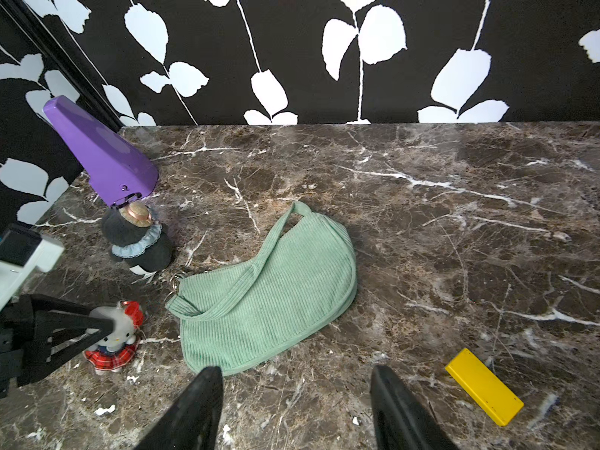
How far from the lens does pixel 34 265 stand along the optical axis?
0.24 metres

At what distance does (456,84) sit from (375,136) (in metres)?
0.14

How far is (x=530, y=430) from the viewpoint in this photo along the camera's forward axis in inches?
9.26

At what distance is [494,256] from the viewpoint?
1.082ft

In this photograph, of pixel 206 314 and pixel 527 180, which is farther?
pixel 527 180

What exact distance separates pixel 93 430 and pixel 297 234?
0.36 m

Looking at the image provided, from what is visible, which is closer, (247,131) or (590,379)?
(590,379)

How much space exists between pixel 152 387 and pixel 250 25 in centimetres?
56.5

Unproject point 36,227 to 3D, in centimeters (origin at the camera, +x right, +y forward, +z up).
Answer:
(-61.8, 57.2, -0.6)

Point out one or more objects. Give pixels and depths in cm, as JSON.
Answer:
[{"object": "yellow block", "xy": [484, 390], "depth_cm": 24.7}, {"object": "kitty charm", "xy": [118, 332], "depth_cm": 31.9}]

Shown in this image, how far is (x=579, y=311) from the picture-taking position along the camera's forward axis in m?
0.28

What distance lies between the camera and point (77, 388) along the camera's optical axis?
1.130ft

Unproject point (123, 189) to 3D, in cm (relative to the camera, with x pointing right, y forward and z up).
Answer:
(-37.2, 52.1, 6.8)

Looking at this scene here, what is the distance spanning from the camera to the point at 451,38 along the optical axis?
391 mm

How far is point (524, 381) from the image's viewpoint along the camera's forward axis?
0.26 metres

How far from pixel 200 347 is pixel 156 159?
483 mm

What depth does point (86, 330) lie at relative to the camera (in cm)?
29.9
